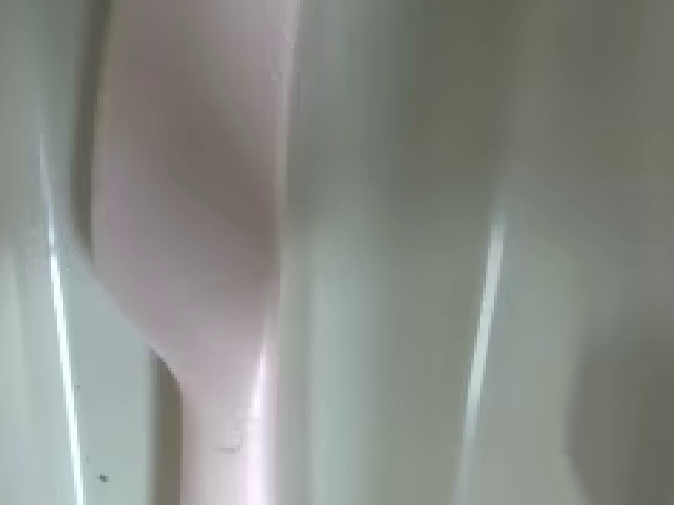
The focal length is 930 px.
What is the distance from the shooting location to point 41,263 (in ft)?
0.371

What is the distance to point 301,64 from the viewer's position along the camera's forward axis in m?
0.106

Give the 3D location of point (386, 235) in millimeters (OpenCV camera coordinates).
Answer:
(6, -2, 118)

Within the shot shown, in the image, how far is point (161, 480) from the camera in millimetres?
131

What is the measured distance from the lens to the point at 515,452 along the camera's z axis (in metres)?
0.133

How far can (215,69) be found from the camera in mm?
104

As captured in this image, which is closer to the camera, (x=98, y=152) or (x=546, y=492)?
(x=98, y=152)

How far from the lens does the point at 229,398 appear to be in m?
0.125

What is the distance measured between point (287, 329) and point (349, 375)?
0.45 inches

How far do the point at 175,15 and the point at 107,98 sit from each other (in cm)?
1.2

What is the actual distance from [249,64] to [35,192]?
3.0 centimetres

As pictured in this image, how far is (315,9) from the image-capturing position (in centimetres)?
10.3

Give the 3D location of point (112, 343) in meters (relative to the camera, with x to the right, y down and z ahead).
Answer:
(-0.029, 0.012, 0.119)

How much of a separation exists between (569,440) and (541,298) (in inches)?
0.85

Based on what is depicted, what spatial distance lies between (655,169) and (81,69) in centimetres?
6.7

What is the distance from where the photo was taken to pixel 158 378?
12.3cm

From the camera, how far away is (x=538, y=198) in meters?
0.116

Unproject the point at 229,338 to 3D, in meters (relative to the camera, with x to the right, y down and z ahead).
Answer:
(-0.014, 0.011, 0.121)

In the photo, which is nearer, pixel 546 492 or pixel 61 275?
pixel 61 275

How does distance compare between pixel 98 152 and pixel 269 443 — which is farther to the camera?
pixel 269 443
